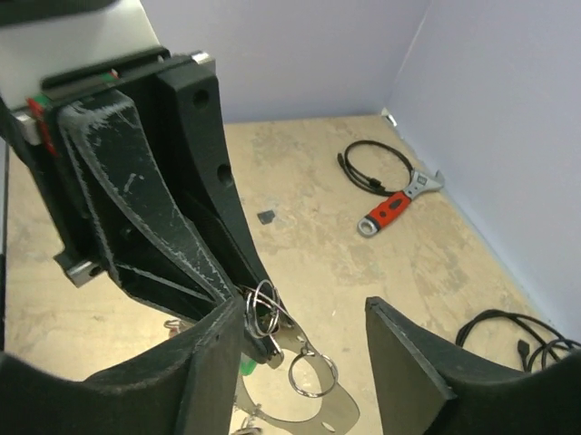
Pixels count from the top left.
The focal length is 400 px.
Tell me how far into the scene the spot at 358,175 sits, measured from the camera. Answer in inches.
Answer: ~28.7 in
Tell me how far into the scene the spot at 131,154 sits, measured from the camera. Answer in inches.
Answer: ~5.5 in
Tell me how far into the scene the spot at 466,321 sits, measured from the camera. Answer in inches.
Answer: ~22.5 in
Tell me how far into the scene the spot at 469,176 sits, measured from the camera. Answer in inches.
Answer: ~29.0 in
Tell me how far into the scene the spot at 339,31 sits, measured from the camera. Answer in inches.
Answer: ~29.0 in
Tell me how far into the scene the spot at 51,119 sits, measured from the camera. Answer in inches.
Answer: ~5.0 in
